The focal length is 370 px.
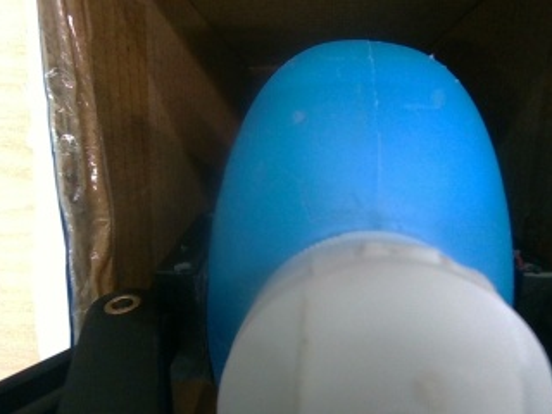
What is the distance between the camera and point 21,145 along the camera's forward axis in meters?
0.253

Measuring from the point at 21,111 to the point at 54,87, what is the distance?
23.5cm

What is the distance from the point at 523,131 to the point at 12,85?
0.935 feet

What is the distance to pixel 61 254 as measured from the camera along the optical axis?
0.853 ft

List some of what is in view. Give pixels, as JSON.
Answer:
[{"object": "blue bottle", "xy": [368, 163]}, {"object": "white cap", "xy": [388, 332]}]

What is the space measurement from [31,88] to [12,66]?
0.064ft

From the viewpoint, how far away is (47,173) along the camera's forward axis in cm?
25.4

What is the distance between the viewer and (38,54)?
9.53 inches

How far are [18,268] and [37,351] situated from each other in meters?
0.061

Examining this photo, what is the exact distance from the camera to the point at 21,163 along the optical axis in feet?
0.837

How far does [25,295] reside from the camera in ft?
0.885

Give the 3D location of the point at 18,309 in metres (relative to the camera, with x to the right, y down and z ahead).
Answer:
(-0.180, 0.072, 0.272)

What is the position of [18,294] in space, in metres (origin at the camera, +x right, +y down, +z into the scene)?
(-0.178, 0.061, 0.270)

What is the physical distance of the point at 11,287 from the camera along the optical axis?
10.62 inches

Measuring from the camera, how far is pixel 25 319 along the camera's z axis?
0.272m
